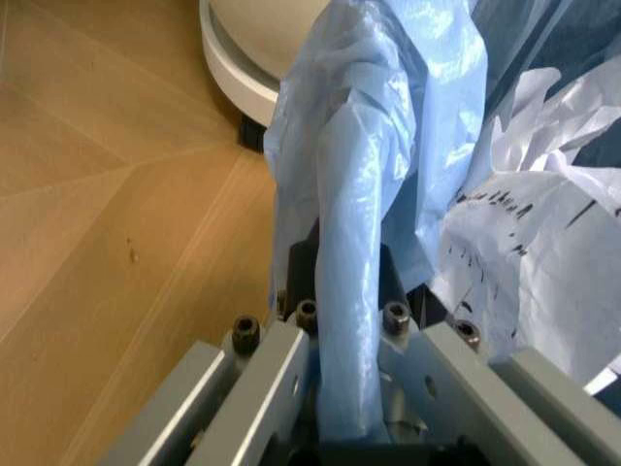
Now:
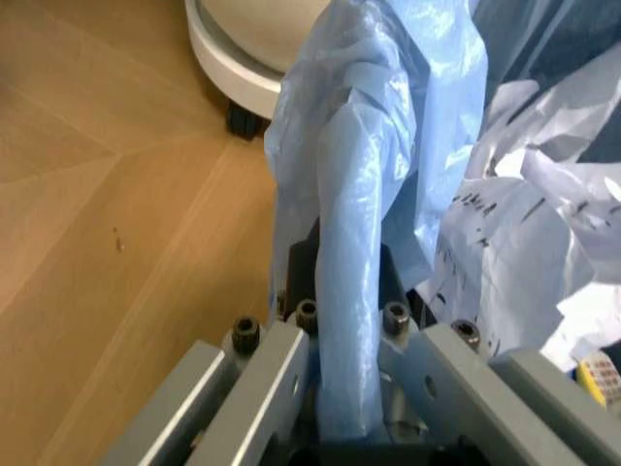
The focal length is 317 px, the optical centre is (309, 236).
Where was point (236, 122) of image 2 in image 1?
[249, 136]
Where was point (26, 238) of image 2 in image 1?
[42, 247]
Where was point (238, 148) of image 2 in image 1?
[250, 160]
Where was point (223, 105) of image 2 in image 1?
[236, 119]
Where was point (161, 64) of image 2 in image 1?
[174, 76]
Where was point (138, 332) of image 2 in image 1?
[152, 342]
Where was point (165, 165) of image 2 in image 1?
[178, 176]
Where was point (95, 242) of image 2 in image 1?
[109, 252]
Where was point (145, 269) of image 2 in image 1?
[159, 279]
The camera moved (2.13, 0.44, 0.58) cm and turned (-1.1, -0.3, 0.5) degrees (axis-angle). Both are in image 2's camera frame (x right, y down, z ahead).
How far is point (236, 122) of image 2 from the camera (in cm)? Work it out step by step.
Match in image 1: (249, 136)
Lens distortion: small, but non-square pixels can throw off triangulation
Estimated depth ≈ 53.0 cm
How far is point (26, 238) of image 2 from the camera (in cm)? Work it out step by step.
Match in image 1: (42, 247)
Lens distortion: small
Corrected for the turn = (42, 247) rotated by (1.1, 0.3, -0.5) degrees = (45, 243)
Disparity in x = 45 - 26 = 19 px
Pixels from centre = 45 - 309 = -264 px
Depth = (focal length × move right - pixels from centre × move ahead) / disparity = (317 × 2.13 - (-264) × 0.58) / 19 = (675.21 - (-153.12)) / 19 = 828.33 / 19 = 43.6 cm
